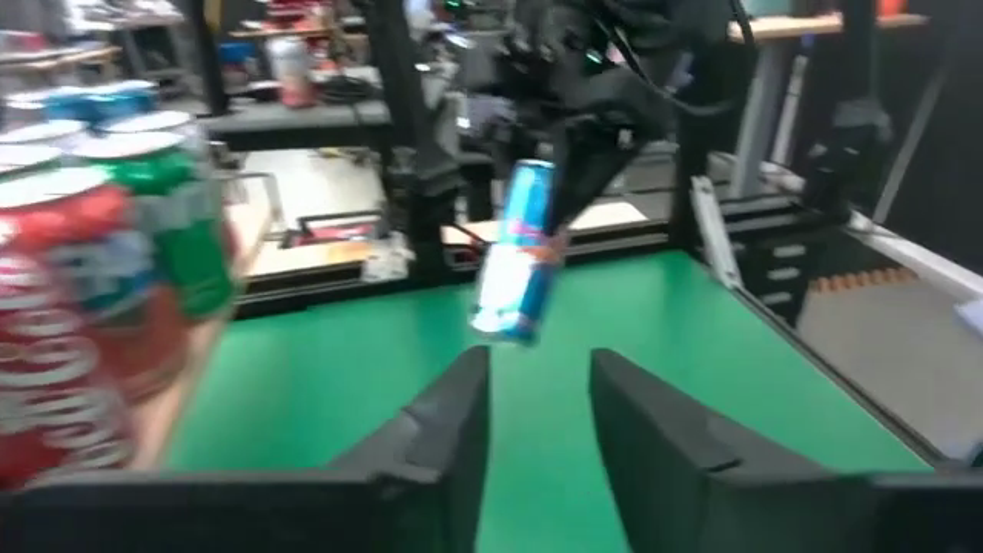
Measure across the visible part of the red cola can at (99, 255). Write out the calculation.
True size ≈ 12.4 cm
Edge pixels: (43, 173), (179, 370)
Size in pixels = √((179 − 43)² + (370 − 173)²) = 239 px
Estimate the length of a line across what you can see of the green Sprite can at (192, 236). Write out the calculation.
True size ≈ 12.2 cm
Edge pixels: (122, 135), (232, 294)
Size in pixels = √((232 − 122)² + (294 − 135)²) = 193 px
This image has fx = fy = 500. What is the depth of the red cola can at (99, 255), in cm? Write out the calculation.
Distance from the camera = focal length × true size ÷ size in pixels = 500 × 12.4 ÷ 239 = 25.9 cm
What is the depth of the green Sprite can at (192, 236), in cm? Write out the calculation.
Distance from the camera = focal length × true size ÷ size in pixels = 500 × 12.2 ÷ 193 = 31.6 cm
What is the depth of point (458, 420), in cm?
7.0
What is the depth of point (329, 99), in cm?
99.4
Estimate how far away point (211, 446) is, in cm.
44.7
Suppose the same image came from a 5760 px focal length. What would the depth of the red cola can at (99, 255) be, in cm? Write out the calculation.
Distance from the camera = focal length × true size ÷ size in pixels = 5760 × 12.4 ÷ 239 = 298.8 cm
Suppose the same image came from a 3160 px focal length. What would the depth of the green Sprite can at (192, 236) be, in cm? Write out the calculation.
Distance from the camera = focal length × true size ÷ size in pixels = 3160 × 12.2 ÷ 193 = 199.8 cm
